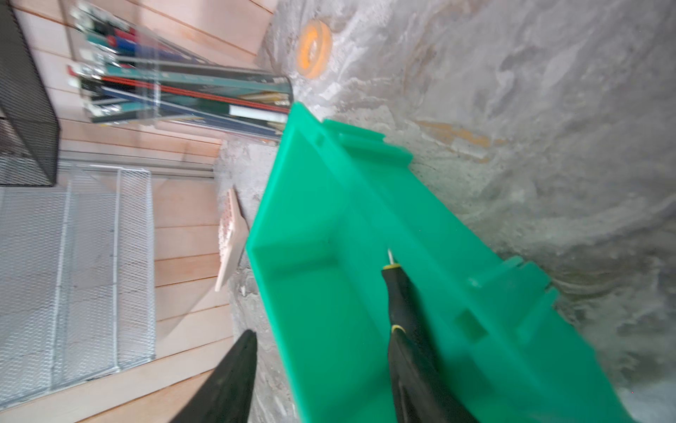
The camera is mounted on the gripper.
To be level with the green bin near column 329, row 226, the gripper must still advance 0.123 metres.
To be in line with the green bin near column 329, row 226, the fingertips should slide 0.008 metres right.
